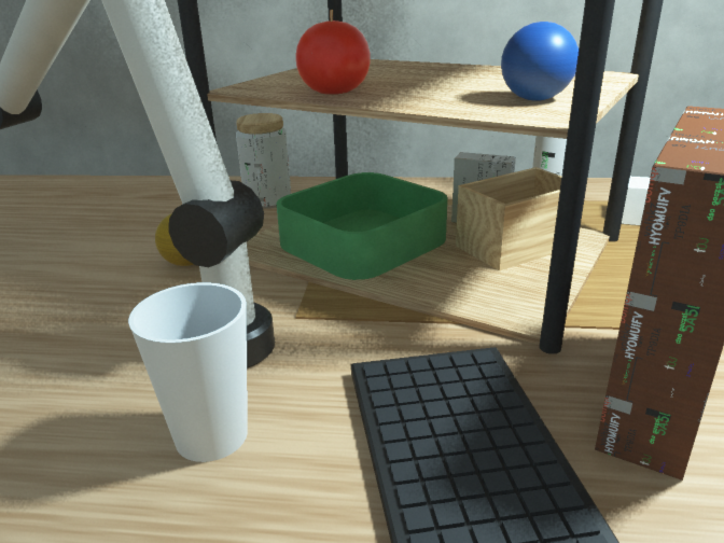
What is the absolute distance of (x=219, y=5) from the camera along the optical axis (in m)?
1.079

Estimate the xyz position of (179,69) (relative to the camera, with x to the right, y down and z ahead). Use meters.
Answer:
(-0.136, -0.150, 0.443)

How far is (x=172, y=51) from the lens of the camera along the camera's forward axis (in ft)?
1.439

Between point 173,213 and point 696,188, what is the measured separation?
0.361 metres

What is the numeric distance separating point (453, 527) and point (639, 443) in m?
0.149

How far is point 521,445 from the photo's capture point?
0.423 m

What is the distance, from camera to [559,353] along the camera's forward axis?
0.542 m

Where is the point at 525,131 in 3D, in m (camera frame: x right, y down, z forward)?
(0.129, -0.110, 0.477)

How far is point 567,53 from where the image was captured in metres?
0.511

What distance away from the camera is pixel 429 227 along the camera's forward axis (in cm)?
69.9

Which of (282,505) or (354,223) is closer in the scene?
(282,505)

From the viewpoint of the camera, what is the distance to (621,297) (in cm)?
62.2

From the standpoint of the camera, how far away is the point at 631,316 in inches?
14.97

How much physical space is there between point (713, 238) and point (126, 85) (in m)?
1.109

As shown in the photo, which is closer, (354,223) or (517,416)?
(517,416)

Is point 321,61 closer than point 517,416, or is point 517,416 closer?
point 517,416

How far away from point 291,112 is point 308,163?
0.104m

